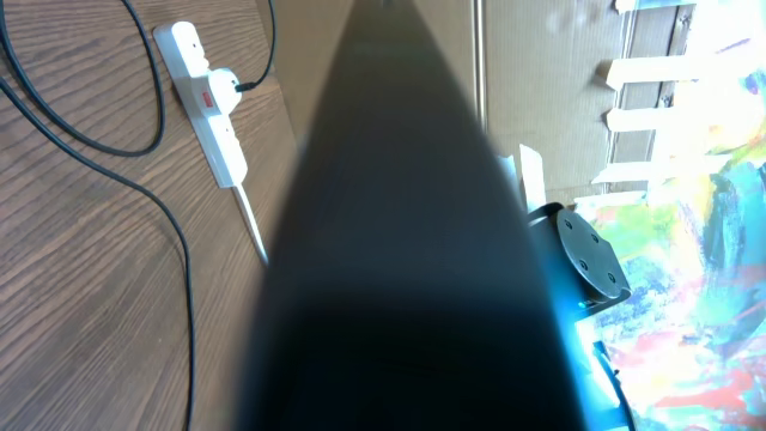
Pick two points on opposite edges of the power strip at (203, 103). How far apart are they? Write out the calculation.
Physical size ≈ 6.4 cm
Edges: (187, 111), (235, 90)
Size in pixels = √((235 − 187)² + (111 − 90)²) = 52 px
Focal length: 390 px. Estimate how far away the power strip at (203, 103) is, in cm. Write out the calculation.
Distance = focal length × physical size / size in pixels = 390 × 6.4 / 52 = 48.0 cm
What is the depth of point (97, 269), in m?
0.318
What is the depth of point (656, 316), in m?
1.231
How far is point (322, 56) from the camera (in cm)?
84.3
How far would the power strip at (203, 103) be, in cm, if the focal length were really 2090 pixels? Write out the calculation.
Distance = focal length × physical size / size in pixels = 2090 × 6.4 / 52 = 257.2 cm
